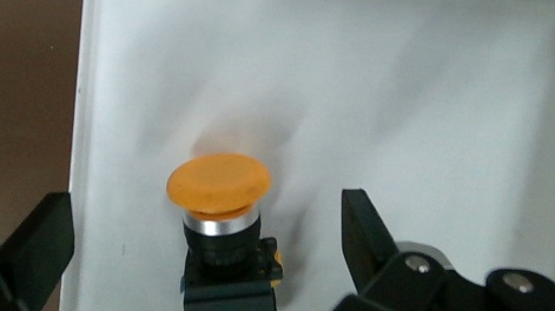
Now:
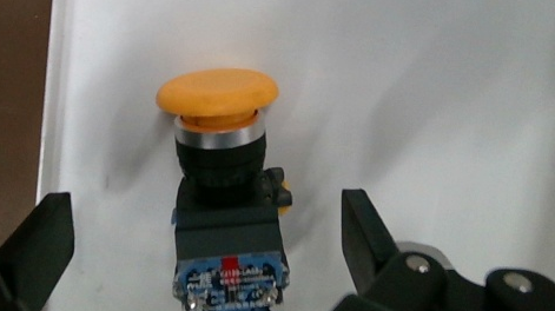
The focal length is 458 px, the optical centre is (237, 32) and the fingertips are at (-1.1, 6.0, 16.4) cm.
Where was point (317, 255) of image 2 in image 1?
[308, 306]
